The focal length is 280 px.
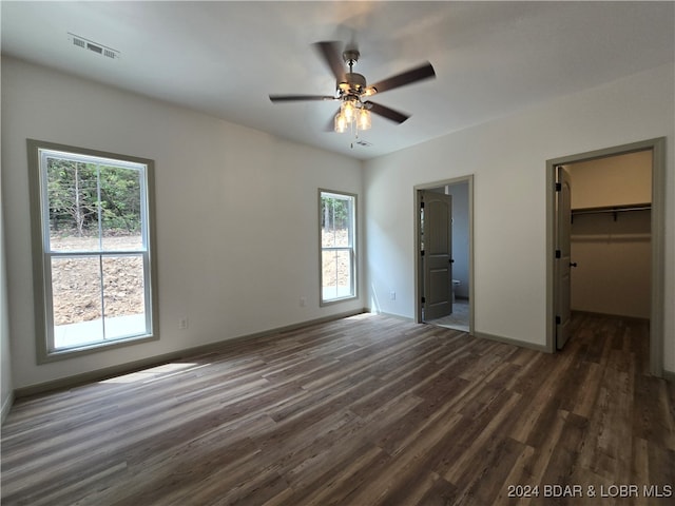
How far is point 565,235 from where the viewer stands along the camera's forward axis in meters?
3.52

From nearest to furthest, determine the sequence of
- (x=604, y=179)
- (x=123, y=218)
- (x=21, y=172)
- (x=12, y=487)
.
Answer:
(x=12, y=487)
(x=21, y=172)
(x=123, y=218)
(x=604, y=179)

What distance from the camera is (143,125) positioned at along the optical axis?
9.66ft

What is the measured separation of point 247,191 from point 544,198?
3.65 meters

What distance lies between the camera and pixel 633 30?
2021 mm

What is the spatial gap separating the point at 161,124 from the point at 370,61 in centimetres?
234

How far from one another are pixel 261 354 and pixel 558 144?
413cm

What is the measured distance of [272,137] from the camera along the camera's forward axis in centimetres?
396

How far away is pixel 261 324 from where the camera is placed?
3.89 meters

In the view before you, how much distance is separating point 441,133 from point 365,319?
10.2 feet

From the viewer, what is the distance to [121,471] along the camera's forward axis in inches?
63.2

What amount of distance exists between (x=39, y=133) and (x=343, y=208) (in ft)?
12.5

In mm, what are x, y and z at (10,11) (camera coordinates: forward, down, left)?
(1833, -1601, 2165)

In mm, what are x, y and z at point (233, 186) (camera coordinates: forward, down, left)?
(3605, -871, 1351)

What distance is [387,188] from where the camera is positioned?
4.82m

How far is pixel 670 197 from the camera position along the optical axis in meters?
2.49

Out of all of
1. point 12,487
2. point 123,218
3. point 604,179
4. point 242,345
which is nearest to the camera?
point 12,487

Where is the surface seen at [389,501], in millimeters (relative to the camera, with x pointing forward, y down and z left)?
(1390, 1245, -262)

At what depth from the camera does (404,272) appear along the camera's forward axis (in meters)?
4.64

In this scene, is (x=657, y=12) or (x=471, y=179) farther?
(x=471, y=179)

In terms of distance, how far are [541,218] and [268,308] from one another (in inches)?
143

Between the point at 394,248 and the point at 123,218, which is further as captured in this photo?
the point at 394,248

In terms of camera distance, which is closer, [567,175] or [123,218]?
[123,218]
